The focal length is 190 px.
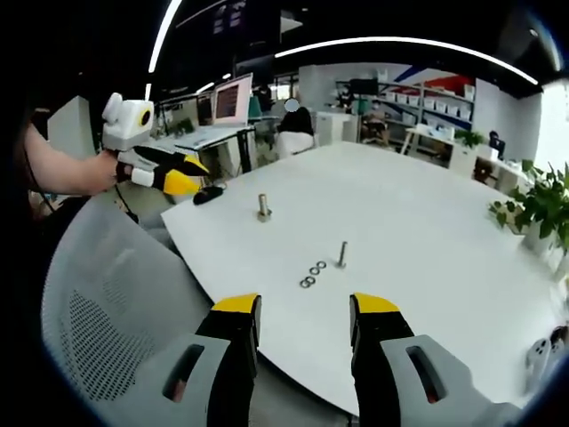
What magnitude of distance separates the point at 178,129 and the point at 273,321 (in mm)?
3282

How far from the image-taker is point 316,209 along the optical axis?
0.506 m

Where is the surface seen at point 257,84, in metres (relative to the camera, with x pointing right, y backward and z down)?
(-0.459, -1.711, -1.446)

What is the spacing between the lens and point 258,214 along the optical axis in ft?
1.531

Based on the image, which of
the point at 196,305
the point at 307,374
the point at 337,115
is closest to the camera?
the point at 307,374

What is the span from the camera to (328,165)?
798mm

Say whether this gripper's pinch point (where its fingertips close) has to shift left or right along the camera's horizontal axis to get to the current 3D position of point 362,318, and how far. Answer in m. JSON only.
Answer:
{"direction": "right", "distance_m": 0.019}

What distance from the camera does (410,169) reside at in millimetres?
790

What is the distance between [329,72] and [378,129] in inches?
104.27

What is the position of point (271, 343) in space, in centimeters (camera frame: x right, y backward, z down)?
(-3.8, -21.7, 18.3)

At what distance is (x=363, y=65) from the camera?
12.931ft

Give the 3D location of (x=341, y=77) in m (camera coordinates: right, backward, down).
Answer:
(1.301, -4.489, -4.078)

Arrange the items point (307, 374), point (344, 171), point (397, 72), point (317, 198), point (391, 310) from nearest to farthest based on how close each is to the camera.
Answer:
point (391, 310), point (307, 374), point (317, 198), point (344, 171), point (397, 72)

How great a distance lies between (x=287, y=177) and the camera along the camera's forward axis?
2.277ft

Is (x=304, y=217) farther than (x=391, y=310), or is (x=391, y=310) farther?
(x=304, y=217)

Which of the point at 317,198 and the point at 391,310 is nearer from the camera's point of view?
the point at 391,310

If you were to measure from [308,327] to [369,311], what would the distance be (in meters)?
0.199

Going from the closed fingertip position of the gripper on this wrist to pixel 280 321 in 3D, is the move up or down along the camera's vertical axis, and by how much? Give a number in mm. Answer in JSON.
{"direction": "down", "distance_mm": 106}

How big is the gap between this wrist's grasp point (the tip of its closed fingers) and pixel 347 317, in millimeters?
171

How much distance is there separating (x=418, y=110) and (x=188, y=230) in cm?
537.7

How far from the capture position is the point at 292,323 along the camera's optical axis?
0.807 feet

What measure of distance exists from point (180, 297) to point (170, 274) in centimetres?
5.0

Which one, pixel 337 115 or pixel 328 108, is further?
pixel 328 108

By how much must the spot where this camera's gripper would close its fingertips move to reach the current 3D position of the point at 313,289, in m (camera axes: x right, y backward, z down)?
(0.014, -0.170, 0.072)

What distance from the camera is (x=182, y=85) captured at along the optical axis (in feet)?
11.865

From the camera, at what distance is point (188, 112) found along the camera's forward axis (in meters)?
4.131

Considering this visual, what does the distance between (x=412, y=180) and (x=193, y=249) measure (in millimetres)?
811
